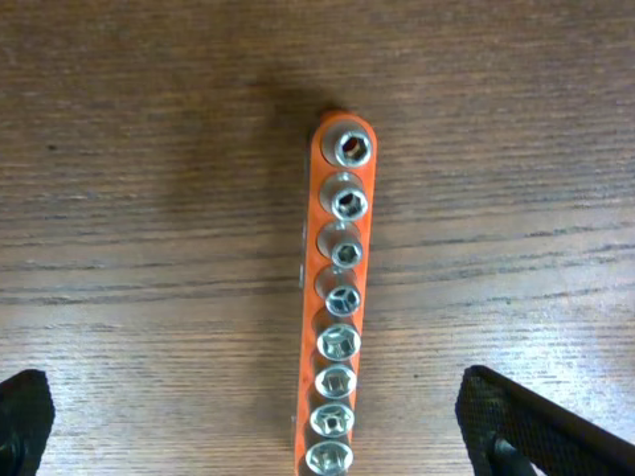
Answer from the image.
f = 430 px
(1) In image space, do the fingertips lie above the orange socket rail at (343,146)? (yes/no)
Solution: No
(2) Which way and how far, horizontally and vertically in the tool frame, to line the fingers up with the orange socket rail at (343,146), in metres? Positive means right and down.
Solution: 0.021, -0.047
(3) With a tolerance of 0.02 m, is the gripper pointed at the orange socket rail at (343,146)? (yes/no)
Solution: No
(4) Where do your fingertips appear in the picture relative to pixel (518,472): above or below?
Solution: Above
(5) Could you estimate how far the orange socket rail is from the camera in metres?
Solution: 0.102
